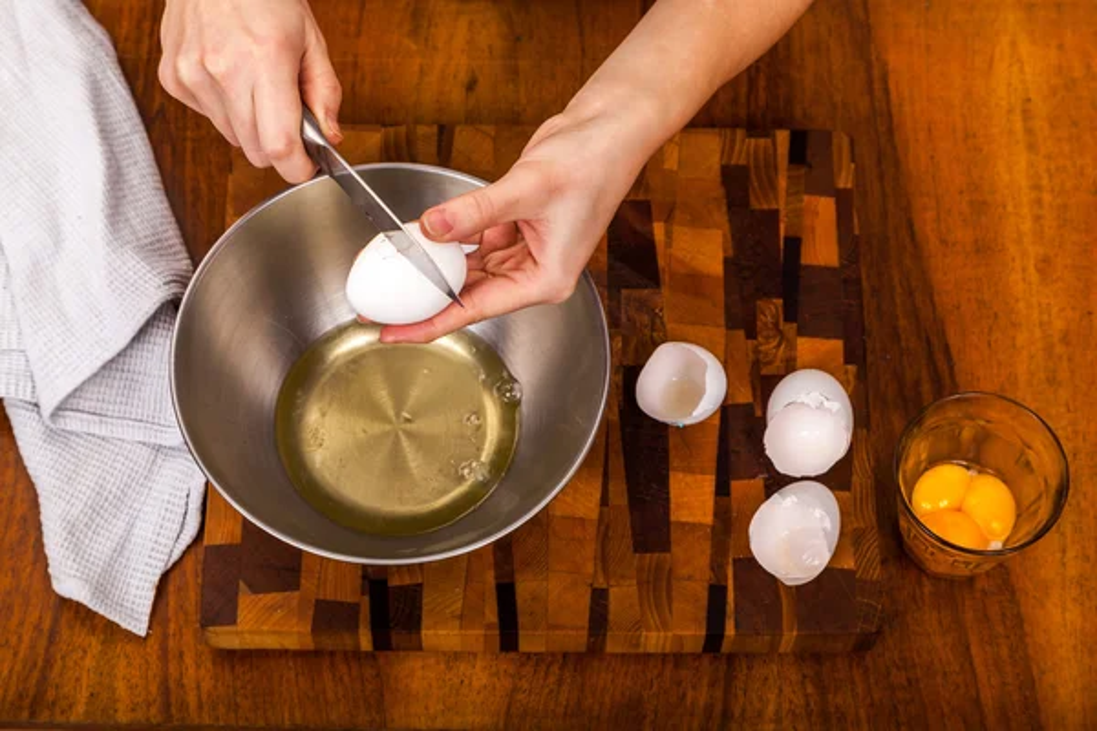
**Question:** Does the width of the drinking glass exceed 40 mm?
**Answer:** Yes

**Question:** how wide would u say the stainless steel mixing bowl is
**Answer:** 211 mm

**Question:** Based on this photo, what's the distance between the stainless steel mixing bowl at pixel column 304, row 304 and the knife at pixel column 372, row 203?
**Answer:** 113 mm

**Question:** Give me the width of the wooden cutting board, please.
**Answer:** 336 mm

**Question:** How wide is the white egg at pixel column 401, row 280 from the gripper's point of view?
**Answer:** 43 mm

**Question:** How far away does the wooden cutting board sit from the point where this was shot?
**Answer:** 810 mm

